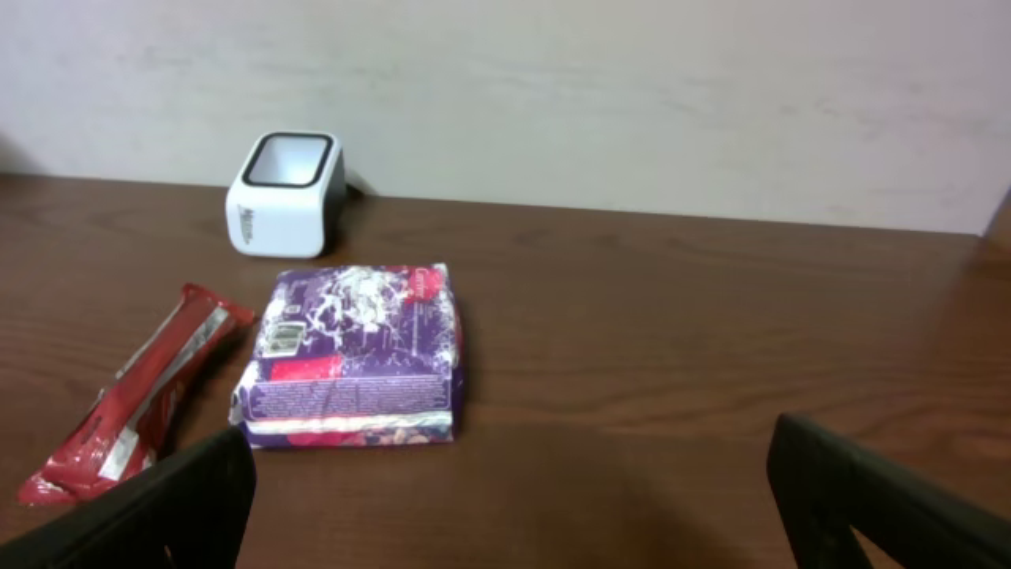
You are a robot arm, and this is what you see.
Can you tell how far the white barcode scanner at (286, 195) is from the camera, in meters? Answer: 0.453 m
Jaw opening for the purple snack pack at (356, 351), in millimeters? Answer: 114 mm
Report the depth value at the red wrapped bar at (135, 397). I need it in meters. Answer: 0.268 m
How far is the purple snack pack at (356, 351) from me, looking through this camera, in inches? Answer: 11.1 in
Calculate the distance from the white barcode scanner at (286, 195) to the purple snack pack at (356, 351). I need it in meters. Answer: 0.234 m
